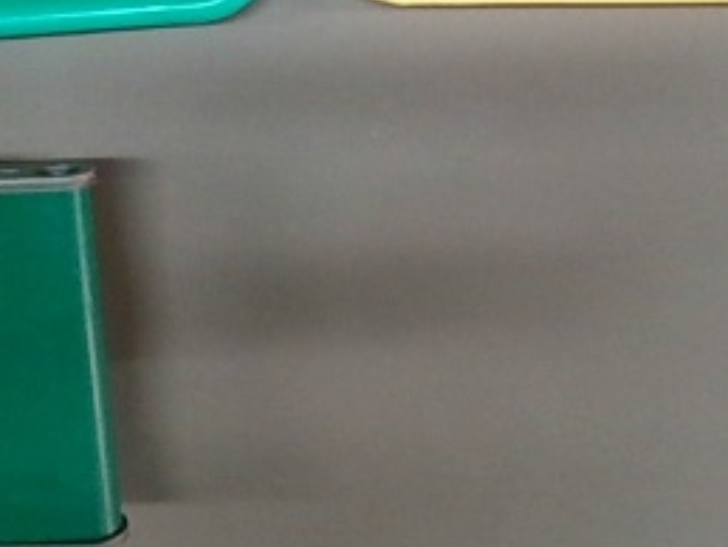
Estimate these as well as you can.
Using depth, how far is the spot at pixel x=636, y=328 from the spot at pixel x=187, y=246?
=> It's about 20.5 centimetres.
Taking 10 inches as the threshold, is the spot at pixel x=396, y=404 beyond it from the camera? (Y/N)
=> Y
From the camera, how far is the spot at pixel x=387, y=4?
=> I'd say 45.0 centimetres.
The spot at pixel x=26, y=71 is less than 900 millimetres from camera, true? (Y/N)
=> Y
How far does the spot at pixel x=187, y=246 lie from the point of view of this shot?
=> Maybe 48.6 centimetres.
